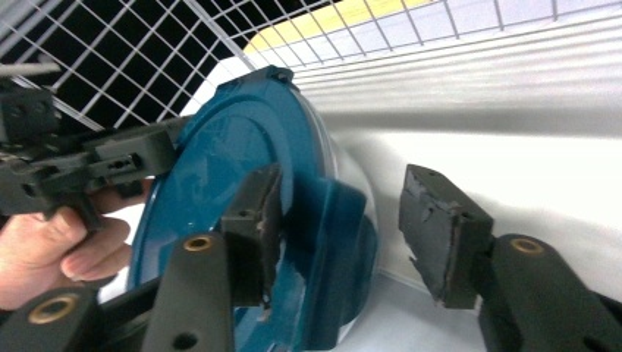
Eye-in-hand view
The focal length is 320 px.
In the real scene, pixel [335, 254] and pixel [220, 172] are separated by 3.9 in, point to point.
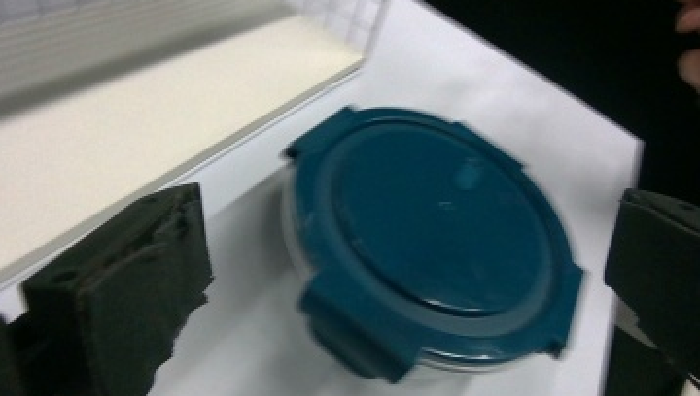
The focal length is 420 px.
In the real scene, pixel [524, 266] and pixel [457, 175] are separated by 2.2 in, point to point.
